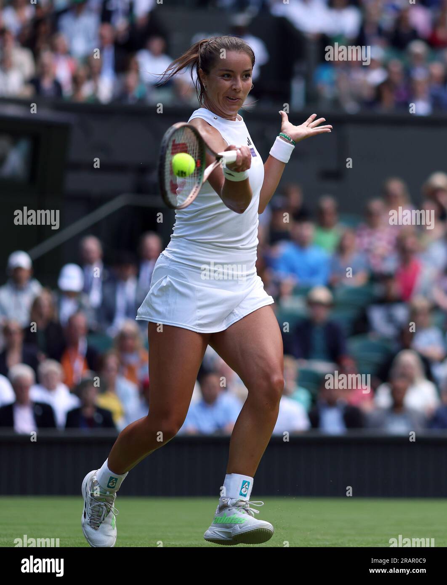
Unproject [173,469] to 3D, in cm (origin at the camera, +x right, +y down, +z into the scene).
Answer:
(-40, 142, 890)

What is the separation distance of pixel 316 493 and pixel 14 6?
7.31m

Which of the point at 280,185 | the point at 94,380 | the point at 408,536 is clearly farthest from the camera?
the point at 280,185

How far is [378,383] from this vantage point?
10.3 meters

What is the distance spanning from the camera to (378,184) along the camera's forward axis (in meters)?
13.0

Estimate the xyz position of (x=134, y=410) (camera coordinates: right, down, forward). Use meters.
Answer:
(-0.77, 1.02, 9.59)

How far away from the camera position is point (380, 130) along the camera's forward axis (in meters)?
13.0

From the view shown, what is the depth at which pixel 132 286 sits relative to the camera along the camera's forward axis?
1090cm

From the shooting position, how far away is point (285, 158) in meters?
4.85

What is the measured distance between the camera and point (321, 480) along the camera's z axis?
8930 mm

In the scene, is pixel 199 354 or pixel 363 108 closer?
pixel 199 354

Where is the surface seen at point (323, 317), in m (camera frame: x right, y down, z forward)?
(0.95, 0.23, 10.55)

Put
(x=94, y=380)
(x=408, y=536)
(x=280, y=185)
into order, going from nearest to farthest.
(x=408, y=536) → (x=94, y=380) → (x=280, y=185)

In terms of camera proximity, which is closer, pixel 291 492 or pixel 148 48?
pixel 291 492

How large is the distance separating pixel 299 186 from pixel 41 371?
15.6 feet

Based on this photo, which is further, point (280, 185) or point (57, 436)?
point (280, 185)

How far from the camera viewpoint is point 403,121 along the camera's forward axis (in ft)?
42.7

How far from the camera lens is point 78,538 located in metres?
5.18

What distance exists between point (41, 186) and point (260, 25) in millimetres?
3696

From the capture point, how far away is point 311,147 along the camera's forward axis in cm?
1304

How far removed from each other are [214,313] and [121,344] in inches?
223

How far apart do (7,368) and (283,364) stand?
5.35m
